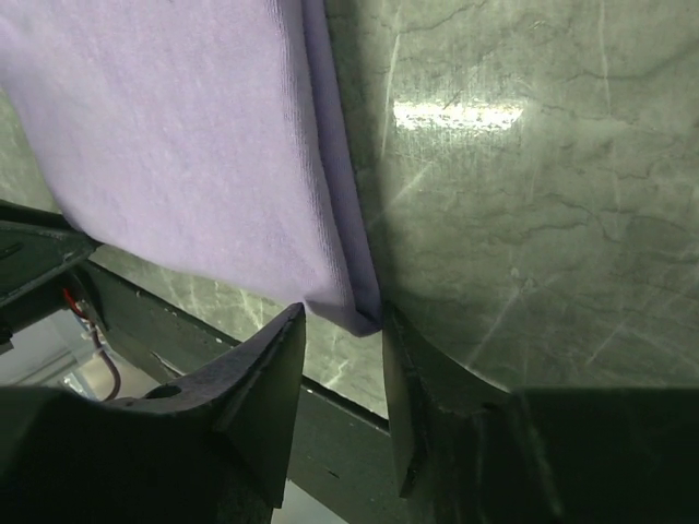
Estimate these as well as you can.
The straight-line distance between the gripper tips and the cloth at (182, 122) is 0.09 metres.
